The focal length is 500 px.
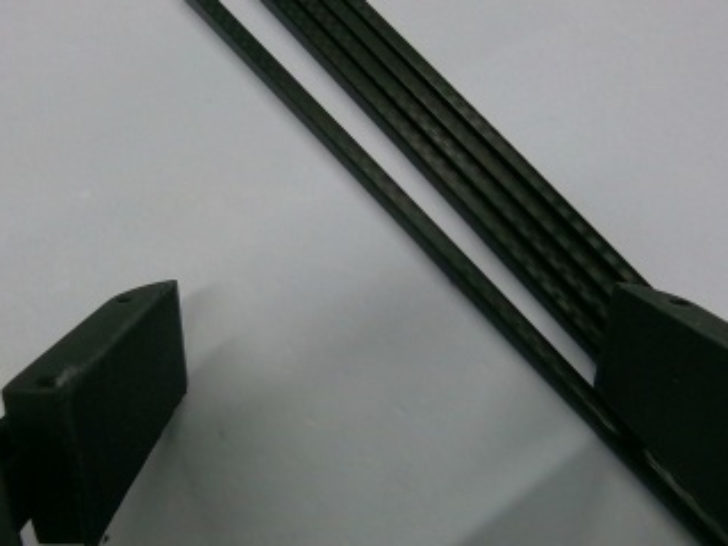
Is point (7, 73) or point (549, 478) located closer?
point (549, 478)

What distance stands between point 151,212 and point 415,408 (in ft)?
0.258

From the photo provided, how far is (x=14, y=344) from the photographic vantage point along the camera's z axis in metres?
0.105

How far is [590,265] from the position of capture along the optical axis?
4.46 inches

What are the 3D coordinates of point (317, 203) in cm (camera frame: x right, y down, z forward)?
(-1.2, -1.7, 12.3)

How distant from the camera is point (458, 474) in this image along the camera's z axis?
0.315 feet

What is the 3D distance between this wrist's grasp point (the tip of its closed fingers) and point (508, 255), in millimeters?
29

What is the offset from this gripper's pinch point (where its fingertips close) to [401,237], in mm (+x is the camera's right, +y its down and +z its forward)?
(3, -16, 5)

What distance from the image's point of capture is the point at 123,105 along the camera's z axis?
0.136 metres

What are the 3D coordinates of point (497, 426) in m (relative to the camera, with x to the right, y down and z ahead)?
(0.027, 0.031, 0.100)

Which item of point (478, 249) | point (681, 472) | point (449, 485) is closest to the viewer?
point (681, 472)

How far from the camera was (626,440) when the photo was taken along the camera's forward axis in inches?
3.83

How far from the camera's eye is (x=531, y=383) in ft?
0.341

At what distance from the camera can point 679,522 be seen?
3.67 inches

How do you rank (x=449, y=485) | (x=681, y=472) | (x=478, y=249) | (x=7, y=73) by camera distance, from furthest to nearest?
(x=7, y=73)
(x=478, y=249)
(x=449, y=485)
(x=681, y=472)

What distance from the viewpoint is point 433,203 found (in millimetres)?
124

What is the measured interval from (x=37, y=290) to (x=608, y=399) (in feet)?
0.409

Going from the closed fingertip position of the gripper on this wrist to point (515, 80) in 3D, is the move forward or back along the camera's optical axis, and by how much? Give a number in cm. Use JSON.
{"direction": "forward", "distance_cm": 2.9}

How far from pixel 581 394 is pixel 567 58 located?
0.331 ft

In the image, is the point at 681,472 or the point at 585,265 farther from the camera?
the point at 585,265

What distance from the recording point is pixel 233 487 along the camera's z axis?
9.4 centimetres

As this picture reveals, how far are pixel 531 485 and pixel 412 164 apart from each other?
0.079 m

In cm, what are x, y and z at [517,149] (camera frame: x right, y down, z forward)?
(4.0, -3.3, 13.2)

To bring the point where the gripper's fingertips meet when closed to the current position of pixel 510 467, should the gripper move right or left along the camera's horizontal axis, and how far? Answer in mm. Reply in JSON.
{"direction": "right", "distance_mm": 23}

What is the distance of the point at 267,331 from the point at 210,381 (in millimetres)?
16

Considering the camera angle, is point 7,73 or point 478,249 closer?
point 478,249

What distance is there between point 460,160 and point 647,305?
0.061m
